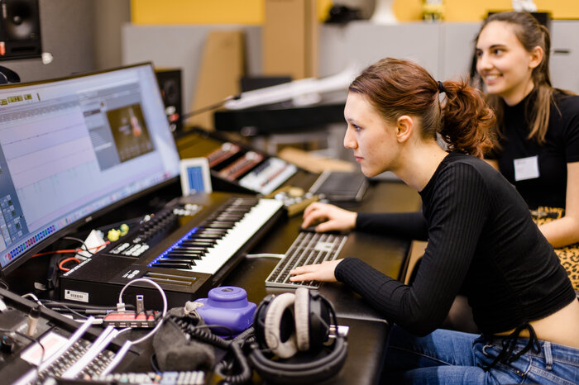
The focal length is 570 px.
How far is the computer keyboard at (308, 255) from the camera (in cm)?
154.5
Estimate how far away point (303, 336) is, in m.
1.02
